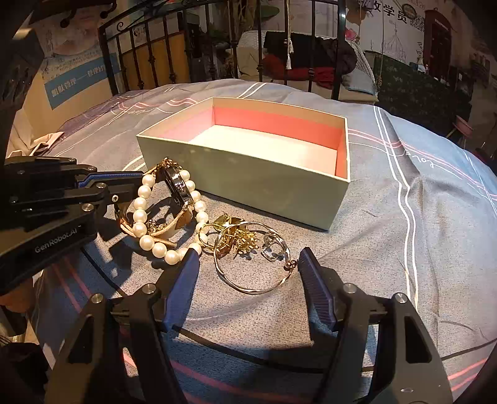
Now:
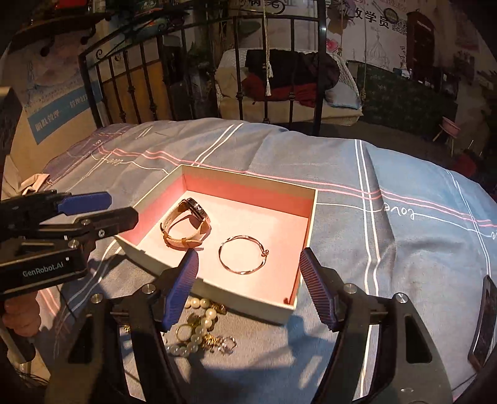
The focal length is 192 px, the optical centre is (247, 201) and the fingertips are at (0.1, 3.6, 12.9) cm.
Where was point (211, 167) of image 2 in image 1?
[242, 99]
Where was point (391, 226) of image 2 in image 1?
[415, 165]
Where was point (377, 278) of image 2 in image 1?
[409, 204]
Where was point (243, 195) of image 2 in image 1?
[272, 126]
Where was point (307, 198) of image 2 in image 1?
[338, 127]
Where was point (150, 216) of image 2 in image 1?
[177, 136]
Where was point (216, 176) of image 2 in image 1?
[247, 106]
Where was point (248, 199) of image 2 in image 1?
[278, 130]
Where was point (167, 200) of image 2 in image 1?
[194, 127]
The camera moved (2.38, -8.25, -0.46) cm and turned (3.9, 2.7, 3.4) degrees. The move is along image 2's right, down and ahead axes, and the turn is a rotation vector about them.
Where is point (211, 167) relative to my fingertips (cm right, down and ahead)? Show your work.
In image 1: (242, 99)
Lens distortion: too large to triangulate
Depth by eye: about 34.3 cm
Right of the camera: about -6.6 cm
Down from the camera: about -6.2 cm
From the fingertips = (right, down, depth) - fingertips = (-6.6, -6.2, 34.3) - (0.1, 3.6, 12.9) = (-6.7, -9.8, 21.4) cm
Would closing now pinch that exact spot? no
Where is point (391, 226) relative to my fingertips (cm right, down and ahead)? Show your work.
In image 1: (415, 165)
Lens distortion: too large to triangulate
Depth by eye: about 20.2 cm
Right of the camera: about 19.3 cm
Down from the camera: about 3.4 cm
From the fingertips = (right, down, depth) - fingertips = (19.3, 3.4, 20.2) - (0.1, 3.6, 12.9) = (19.2, -0.2, 7.3) cm
Would closing now pinch that exact spot? no
